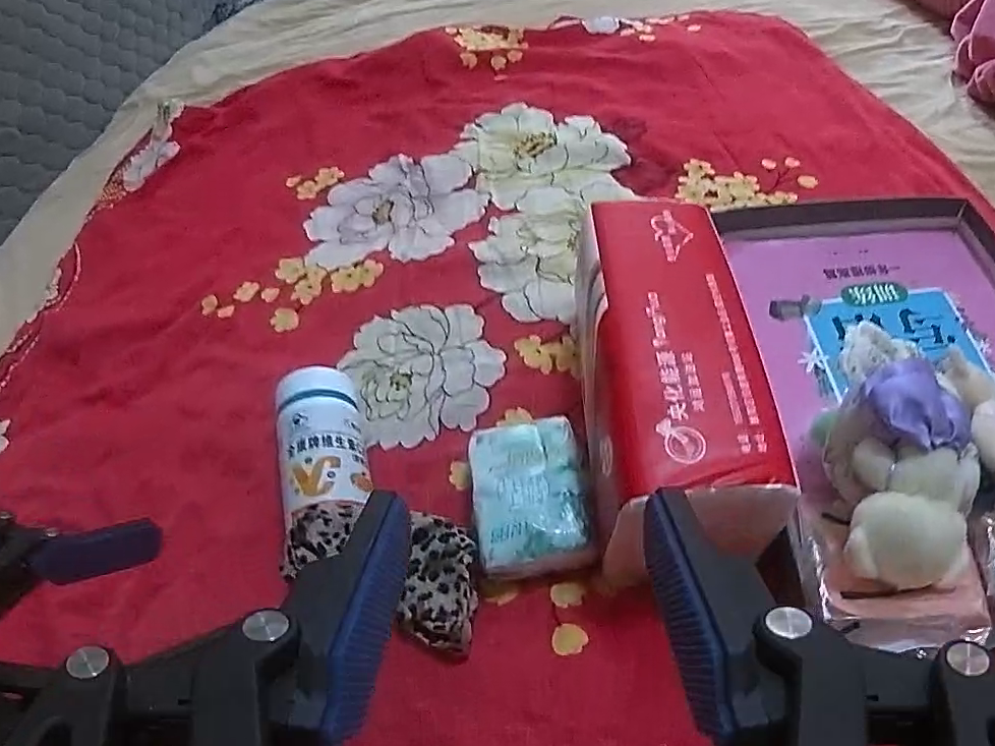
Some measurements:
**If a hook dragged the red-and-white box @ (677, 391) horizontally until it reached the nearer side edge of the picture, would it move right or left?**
right

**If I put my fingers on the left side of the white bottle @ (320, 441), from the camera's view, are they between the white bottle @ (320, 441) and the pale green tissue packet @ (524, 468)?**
no

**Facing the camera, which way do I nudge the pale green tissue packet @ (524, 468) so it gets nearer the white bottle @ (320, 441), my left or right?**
right

